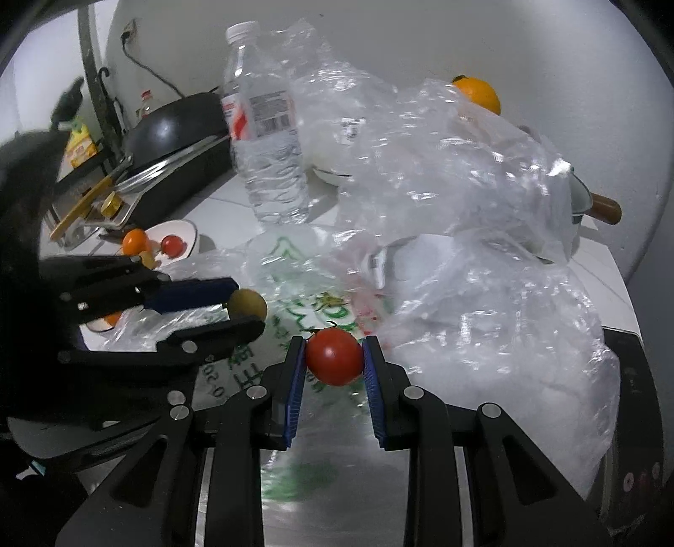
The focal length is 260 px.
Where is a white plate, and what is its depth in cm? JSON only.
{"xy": [185, 229], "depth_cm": 27.2}
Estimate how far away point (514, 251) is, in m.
0.107
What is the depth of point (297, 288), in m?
0.194
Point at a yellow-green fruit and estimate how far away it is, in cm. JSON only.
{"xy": [247, 304], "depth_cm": 14.7}
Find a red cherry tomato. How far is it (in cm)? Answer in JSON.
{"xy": [334, 357], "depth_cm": 10.8}
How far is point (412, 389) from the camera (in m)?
0.078
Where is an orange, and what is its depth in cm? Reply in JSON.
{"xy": [478, 93], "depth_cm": 26.5}
